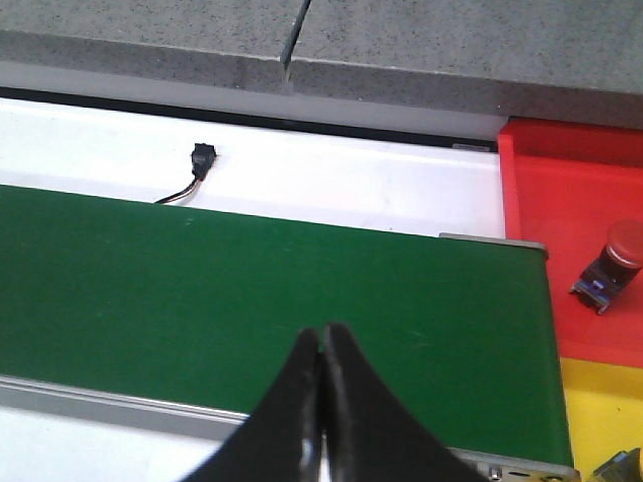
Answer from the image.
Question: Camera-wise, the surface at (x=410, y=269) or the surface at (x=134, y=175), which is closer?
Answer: The surface at (x=410, y=269)

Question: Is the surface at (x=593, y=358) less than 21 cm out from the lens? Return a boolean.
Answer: False

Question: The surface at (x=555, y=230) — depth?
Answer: 46.2 cm

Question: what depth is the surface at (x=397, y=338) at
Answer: 32.7 cm

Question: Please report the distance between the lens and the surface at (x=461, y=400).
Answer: 30.4 cm

